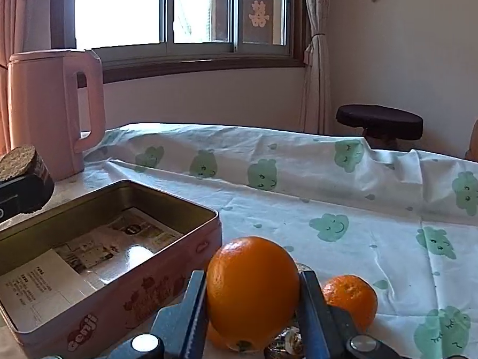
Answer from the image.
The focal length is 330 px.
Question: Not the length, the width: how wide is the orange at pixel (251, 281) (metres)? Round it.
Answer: The orange at pixel (251, 281): about 0.03 metres.

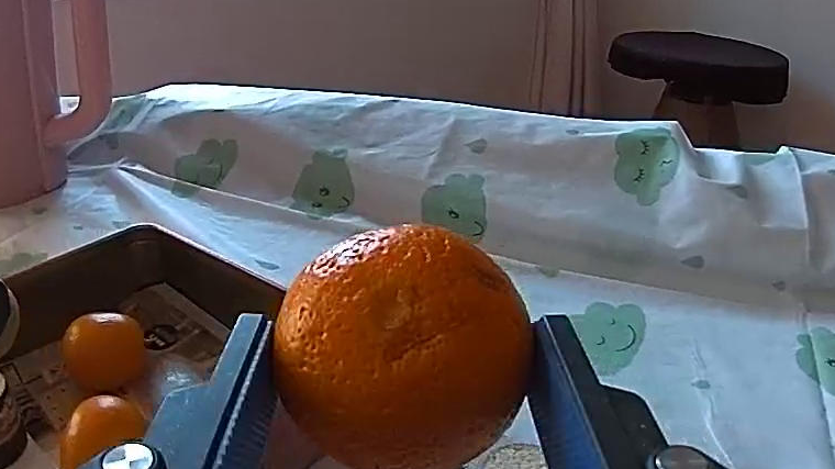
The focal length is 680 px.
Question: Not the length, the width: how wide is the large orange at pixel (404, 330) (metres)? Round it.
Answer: The large orange at pixel (404, 330): about 0.04 metres.

